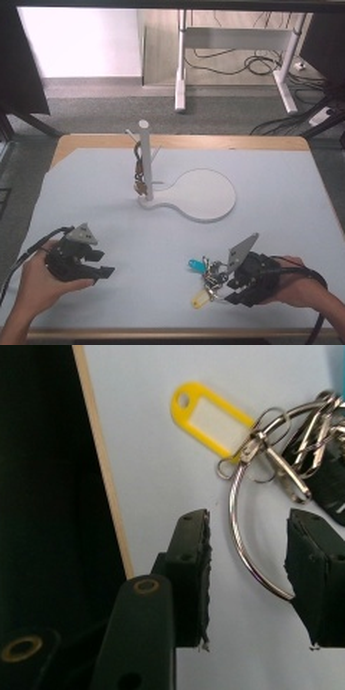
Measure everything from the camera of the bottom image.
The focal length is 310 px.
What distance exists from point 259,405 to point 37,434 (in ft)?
0.586

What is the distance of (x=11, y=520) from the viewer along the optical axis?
0.822 ft

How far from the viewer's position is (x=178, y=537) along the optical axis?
0.087 m

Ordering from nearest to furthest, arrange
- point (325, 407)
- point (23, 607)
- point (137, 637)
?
point (137, 637)
point (325, 407)
point (23, 607)

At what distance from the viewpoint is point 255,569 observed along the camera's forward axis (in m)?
0.136

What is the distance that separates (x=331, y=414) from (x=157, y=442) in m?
0.082

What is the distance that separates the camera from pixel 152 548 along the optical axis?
0.152 metres

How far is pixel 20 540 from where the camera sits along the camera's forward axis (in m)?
0.248

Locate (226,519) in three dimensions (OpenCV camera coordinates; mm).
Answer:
(25, 1, 144)

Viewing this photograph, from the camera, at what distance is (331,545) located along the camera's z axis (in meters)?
0.075

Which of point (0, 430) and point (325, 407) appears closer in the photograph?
point (325, 407)

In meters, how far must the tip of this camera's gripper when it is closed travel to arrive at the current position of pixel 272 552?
0.034

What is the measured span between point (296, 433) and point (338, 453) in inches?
0.81

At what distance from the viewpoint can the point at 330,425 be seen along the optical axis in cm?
12.7

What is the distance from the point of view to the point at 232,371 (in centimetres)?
14.9

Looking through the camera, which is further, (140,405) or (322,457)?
(140,405)

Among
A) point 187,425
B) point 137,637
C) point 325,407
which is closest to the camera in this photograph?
point 137,637

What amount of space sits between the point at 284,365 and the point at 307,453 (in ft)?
0.153

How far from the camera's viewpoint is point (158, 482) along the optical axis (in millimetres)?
154

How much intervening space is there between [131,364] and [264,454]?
0.083 meters

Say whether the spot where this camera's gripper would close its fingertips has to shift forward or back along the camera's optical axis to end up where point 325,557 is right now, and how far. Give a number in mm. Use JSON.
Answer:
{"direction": "back", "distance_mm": 39}

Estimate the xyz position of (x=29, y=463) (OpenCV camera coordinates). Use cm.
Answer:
(-10.5, -4.0, 25.2)

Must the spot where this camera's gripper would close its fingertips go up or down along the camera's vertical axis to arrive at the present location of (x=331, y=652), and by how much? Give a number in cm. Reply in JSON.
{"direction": "down", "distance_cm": 5.2}

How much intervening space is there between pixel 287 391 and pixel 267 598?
0.097 m

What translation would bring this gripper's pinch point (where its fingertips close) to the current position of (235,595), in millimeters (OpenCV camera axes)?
(2, 29, 30)

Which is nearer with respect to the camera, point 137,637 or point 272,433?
point 137,637

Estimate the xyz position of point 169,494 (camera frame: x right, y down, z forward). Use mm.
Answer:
(-1, -11, 152)
